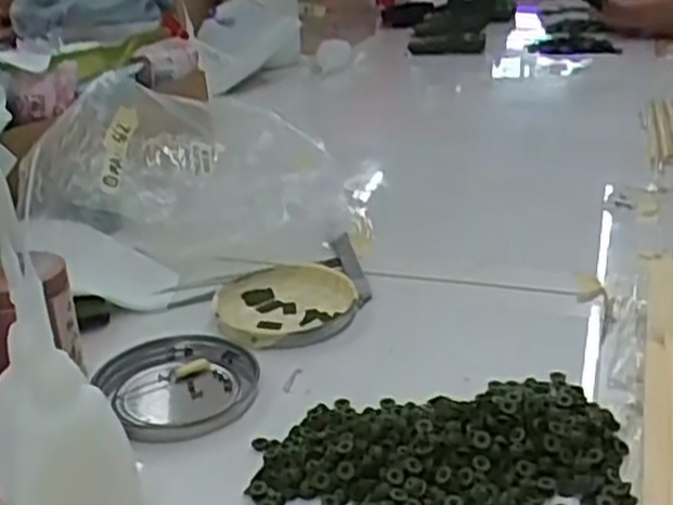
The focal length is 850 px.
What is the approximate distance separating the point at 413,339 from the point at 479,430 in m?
0.16

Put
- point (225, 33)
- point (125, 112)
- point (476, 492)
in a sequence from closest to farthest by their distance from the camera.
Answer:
point (476, 492) < point (125, 112) < point (225, 33)

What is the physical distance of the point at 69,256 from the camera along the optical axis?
1.730 feet

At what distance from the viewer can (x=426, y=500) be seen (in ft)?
1.07

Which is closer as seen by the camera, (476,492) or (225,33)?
(476,492)

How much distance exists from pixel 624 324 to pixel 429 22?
952mm

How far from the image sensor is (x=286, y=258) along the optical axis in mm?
549

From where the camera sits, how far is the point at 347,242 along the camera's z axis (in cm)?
55.5

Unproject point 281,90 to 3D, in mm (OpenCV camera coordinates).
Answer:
(-70, -206, 1078)

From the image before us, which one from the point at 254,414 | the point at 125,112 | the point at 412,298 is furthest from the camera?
the point at 125,112

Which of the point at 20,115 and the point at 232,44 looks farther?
the point at 232,44

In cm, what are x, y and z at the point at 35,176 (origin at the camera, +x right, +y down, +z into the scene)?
(-18.5, -4.7, 52.0)

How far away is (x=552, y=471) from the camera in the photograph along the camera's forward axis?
0.34m

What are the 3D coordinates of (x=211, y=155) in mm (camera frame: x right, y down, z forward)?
(-85, -66, 576)

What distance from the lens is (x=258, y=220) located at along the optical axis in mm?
566

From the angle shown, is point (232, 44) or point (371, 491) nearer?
point (371, 491)

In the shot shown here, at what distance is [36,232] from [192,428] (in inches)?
8.23

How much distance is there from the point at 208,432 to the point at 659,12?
0.99 meters

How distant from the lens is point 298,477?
34.1 centimetres

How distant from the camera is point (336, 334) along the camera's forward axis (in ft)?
1.52

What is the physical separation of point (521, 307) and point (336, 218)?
0.472 feet

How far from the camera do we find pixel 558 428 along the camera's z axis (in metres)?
0.35

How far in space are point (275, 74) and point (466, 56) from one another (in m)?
0.27
